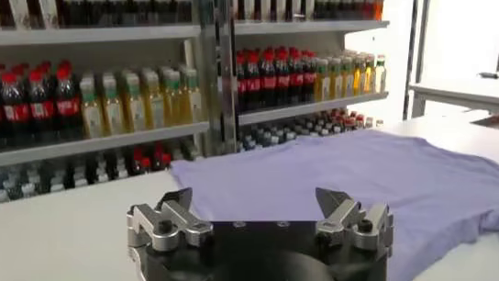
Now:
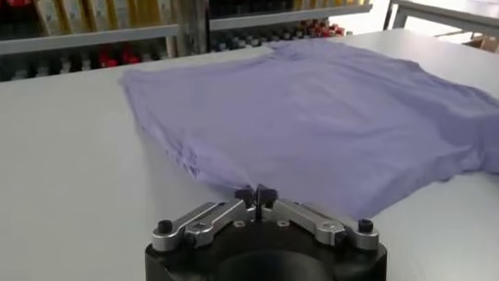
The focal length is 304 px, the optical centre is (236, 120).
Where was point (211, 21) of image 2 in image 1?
[239, 117]
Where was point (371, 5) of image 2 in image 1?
[386, 93]
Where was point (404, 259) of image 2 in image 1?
out of view
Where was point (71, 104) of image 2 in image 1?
[125, 212]
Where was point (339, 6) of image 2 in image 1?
[357, 95]
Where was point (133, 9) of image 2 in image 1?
[168, 110]
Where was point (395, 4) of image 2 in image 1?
[411, 90]
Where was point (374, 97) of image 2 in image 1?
[426, 191]
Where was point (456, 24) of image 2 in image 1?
[474, 106]
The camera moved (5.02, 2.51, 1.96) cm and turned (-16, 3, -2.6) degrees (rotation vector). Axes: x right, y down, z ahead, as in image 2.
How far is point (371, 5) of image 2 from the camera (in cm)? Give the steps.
Same point in image 1: (386, 93)
Lens distortion: small
Without the rotation = (386, 93) rotated by (16, -3, 2.6) degrees = (378, 12)
Disparity in x = 378 - 371 = 7 px, too small to triangulate
Depth ~ 146.7 cm
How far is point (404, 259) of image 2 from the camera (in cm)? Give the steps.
Same point in image 1: out of view, so can't triangulate
Depth ~ 25.1 cm
